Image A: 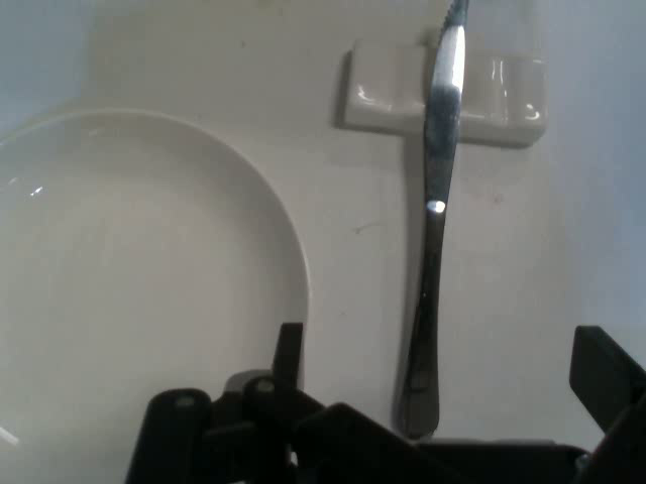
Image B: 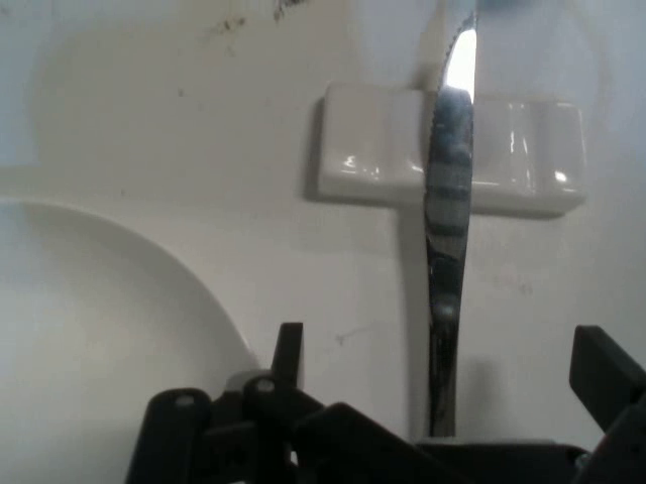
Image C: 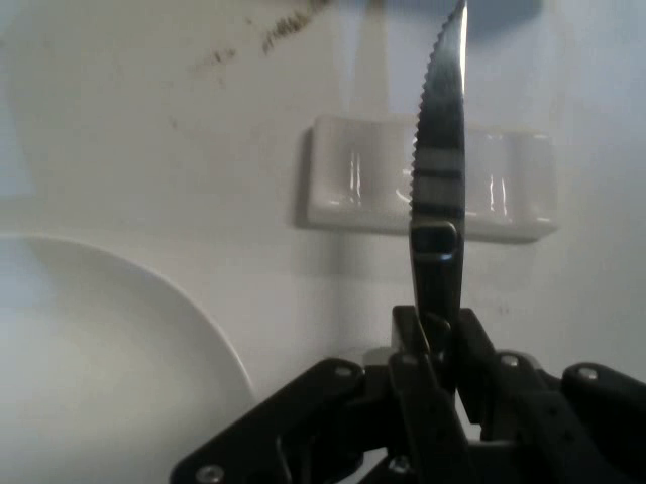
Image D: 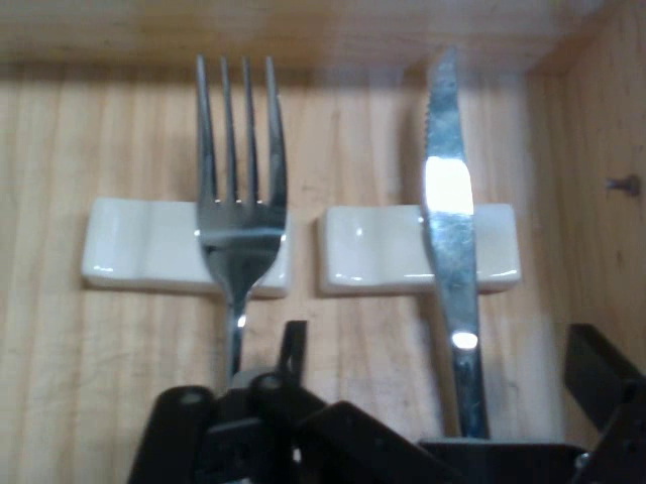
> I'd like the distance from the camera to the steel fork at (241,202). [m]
approximately 0.218 m
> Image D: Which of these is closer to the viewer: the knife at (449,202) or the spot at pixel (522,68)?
the knife at (449,202)
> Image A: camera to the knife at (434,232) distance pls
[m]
approximately 0.311 m
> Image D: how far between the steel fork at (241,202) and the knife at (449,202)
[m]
approximately 0.076 m
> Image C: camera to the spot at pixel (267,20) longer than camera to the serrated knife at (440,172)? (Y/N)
Y
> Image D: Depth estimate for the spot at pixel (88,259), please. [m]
approximately 0.216 m
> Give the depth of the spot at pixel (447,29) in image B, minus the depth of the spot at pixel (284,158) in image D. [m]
0.045 m
